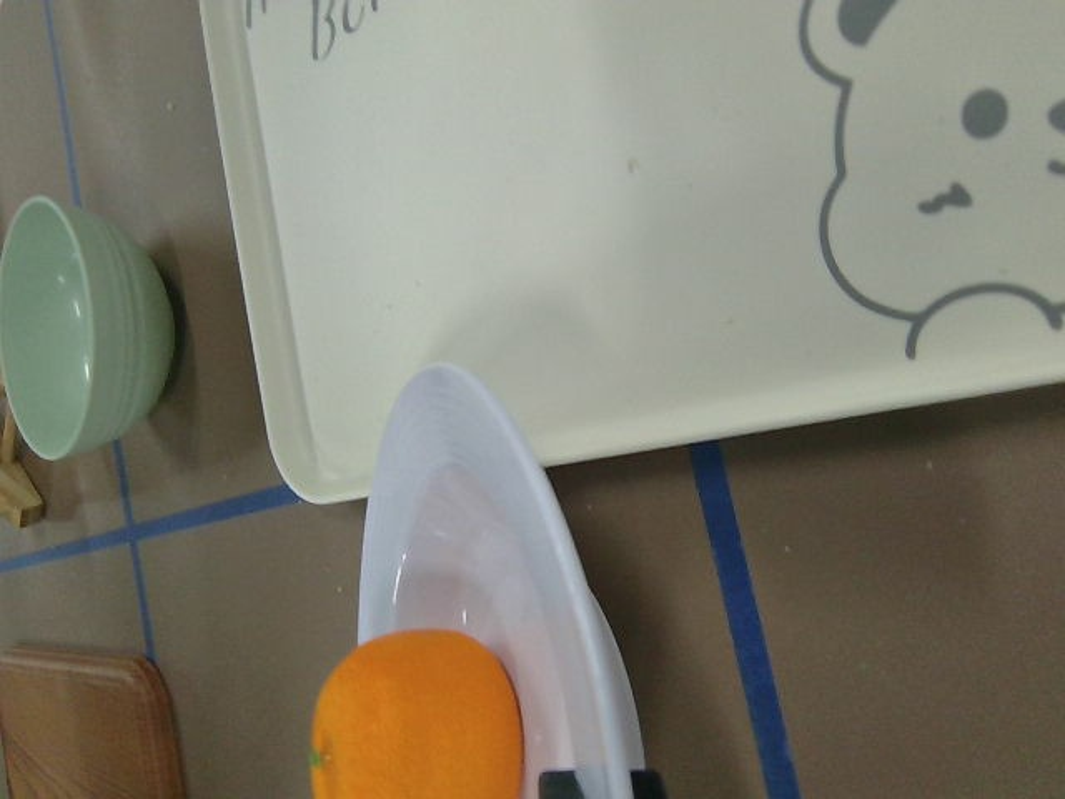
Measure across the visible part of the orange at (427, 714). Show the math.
Real size: about 5.7 cm
Edge pixels: (315, 714), (518, 714)
Size in pixels = 518 - 315 = 203 px
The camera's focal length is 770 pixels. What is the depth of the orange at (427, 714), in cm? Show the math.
Depth = focal length * real size / size in pixels = 770 * 5.7 / 203 = 21.6 cm
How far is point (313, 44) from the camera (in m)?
0.327
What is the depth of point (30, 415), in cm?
43.3
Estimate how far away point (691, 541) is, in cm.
22.7
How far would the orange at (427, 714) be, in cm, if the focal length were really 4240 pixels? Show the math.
Depth = focal length * real size / size in pixels = 4240 * 5.7 / 203 = 119.1 cm
